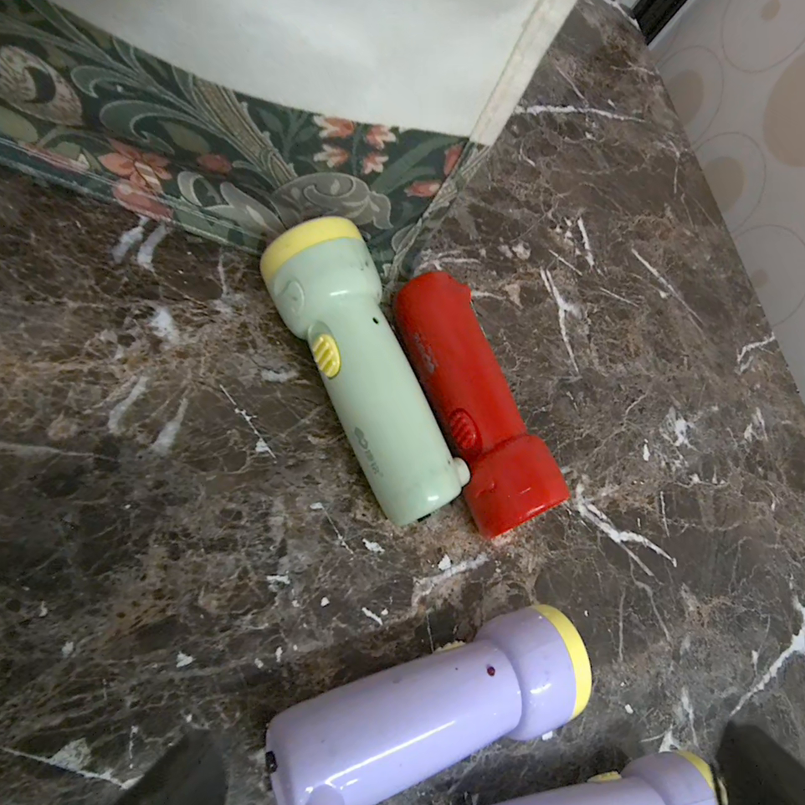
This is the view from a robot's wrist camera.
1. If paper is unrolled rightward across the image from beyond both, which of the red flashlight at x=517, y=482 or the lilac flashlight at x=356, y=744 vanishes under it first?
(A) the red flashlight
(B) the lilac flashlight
(B)
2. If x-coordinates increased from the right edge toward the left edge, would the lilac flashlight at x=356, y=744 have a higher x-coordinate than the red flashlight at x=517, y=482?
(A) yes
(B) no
(A)
